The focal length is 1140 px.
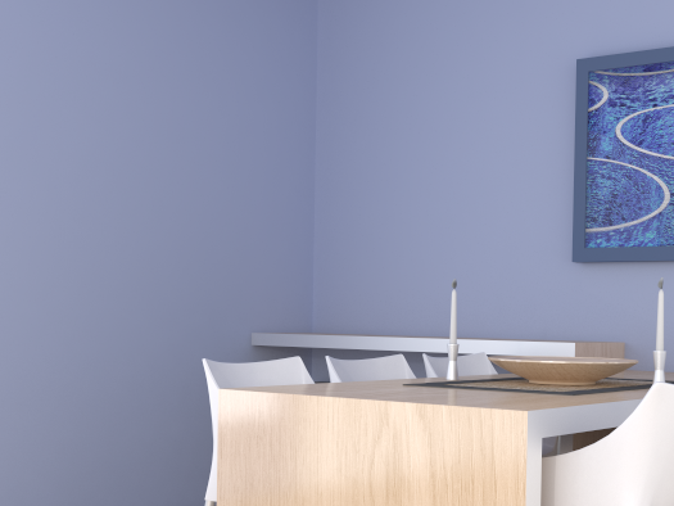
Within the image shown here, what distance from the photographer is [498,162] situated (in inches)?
213

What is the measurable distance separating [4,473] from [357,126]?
8.19 ft

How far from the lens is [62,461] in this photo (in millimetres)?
4856

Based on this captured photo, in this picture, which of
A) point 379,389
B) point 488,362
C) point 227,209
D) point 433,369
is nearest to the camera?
point 379,389

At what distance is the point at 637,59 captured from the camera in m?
4.90

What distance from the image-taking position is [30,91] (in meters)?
4.81

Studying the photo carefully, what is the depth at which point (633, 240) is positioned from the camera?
485 cm

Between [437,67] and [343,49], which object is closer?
[437,67]

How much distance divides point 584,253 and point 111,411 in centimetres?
221

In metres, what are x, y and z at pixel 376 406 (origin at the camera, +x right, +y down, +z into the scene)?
(0.10, 0.39, 2.84)

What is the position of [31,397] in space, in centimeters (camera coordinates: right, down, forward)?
(-125, 60, 475)

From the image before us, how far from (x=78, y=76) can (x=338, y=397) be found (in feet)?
8.51

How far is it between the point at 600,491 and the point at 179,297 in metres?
3.11

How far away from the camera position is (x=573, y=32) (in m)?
5.19

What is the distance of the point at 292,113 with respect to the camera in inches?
237

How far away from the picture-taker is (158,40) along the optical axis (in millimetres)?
5340

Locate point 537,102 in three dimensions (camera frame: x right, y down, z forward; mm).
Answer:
(929, -697, 5288)

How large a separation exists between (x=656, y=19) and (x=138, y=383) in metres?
2.79

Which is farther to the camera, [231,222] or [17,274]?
[231,222]

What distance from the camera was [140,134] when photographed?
5242 millimetres

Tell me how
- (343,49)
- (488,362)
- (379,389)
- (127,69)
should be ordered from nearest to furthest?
(379,389), (488,362), (127,69), (343,49)

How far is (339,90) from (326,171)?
1.39ft
